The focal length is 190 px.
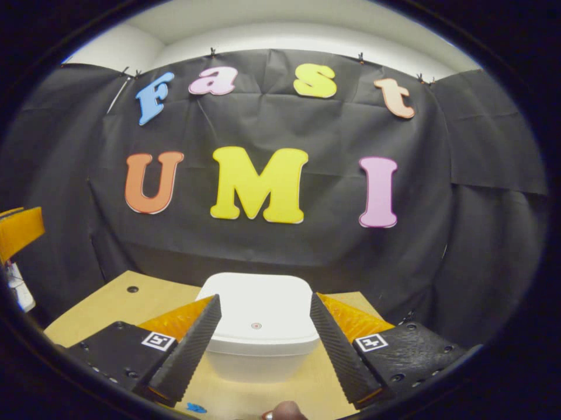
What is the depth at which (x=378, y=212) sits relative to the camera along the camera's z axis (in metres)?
0.635

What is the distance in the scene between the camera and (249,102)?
647 mm

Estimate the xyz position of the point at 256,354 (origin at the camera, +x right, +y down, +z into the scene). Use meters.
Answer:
(-0.029, 0.225, 0.181)

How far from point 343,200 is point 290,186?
0.669 feet

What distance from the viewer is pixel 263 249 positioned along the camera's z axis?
26.30 inches

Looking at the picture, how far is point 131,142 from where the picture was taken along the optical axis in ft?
2.044

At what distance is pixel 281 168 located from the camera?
653 millimetres

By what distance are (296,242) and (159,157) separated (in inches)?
26.94

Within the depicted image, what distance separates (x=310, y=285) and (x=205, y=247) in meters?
0.448

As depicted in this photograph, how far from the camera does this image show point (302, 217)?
0.664m

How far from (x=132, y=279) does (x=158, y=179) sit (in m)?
0.523

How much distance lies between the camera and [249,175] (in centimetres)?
65.1

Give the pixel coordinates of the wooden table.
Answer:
[114,306]

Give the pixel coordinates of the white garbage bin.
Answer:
(257,318)

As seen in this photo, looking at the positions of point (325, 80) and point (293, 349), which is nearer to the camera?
point (293, 349)

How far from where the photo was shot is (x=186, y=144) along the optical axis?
0.646 m

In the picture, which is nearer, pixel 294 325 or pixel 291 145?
pixel 294 325

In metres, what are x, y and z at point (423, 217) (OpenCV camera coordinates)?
(0.628, 0.027, 0.636)

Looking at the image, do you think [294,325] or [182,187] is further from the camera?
[182,187]
